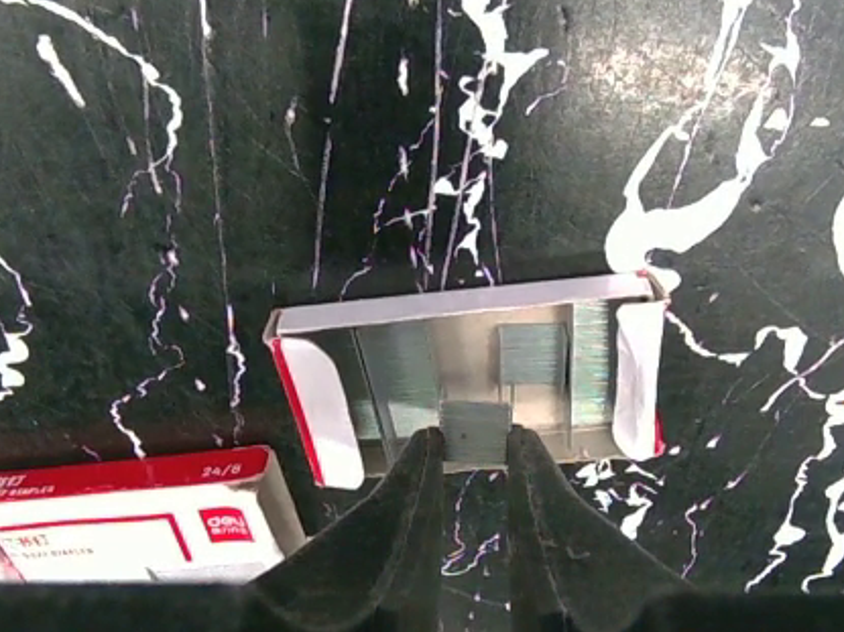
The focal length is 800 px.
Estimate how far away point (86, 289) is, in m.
0.144
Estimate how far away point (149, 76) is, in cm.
12.1
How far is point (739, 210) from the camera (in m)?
0.138
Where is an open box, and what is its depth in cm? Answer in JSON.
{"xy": [316, 415], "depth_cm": 14.8}
